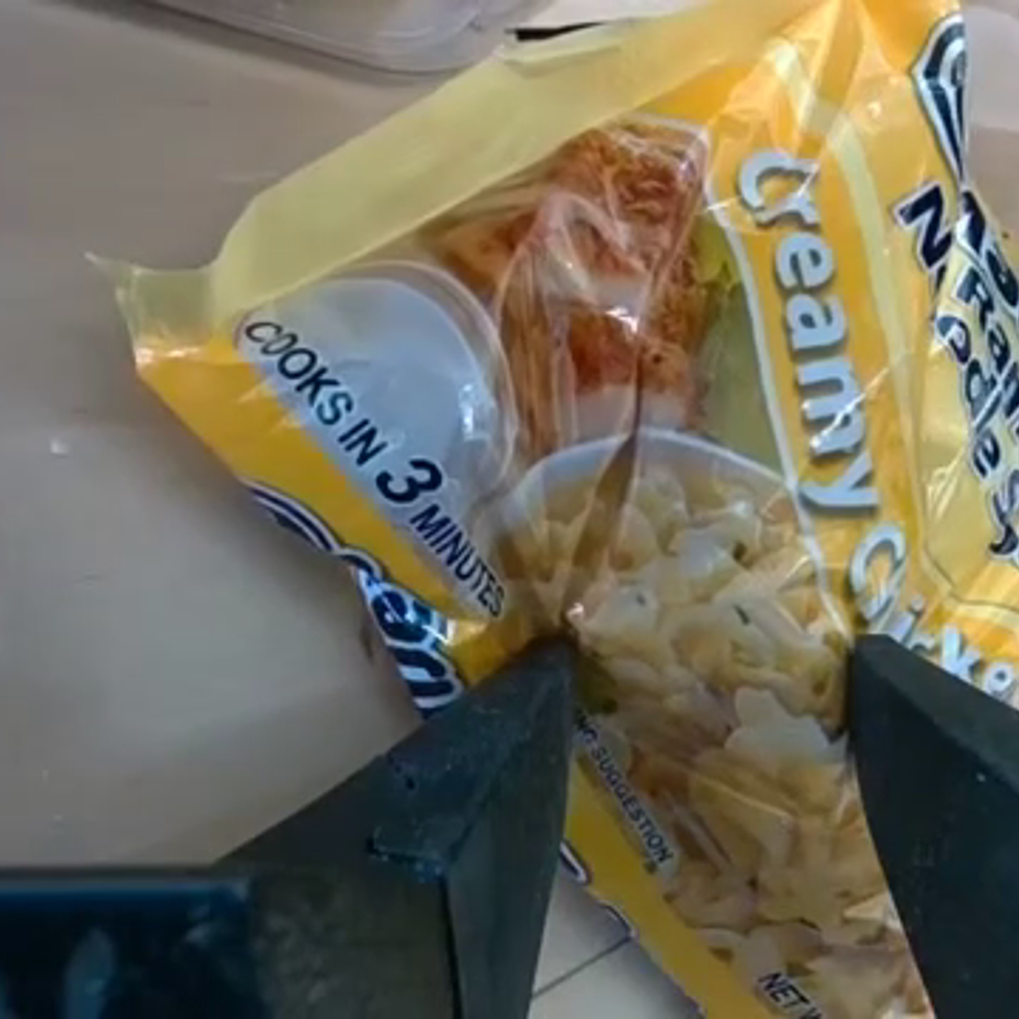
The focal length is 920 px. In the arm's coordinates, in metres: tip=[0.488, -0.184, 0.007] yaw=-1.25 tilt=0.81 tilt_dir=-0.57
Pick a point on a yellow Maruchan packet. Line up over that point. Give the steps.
Yellow Maruchan packet: at (813, 485)
Going straight down, the gripper lands at: (709, 678)
Gap right in the image ≈ 0.000 m
Gap up in the image ≈ 0.021 m
Image right, in the arm's axes = (cos(yaw), sin(yaw)) = (cos(-1.25), sin(-1.25)) = (0.315, -0.949)
Image up, in the arm's axes = (-sin(yaw), cos(yaw)) = (0.949, 0.315)
Move = gap right × image right + gap up × image up = 0.000 × (0.315, -0.949) + 0.021 × (0.949, 0.315) = (0.020, 0.007) m
Goal = tip + move = (0.488, -0.184) + (0.020, 0.007) = (0.508, -0.177) m
Distance to move = √(0.020² + 0.007²) = 0.021 m
Lined up to begin with (within 0.02 m)? 0.021 ≥ 0.02, so no
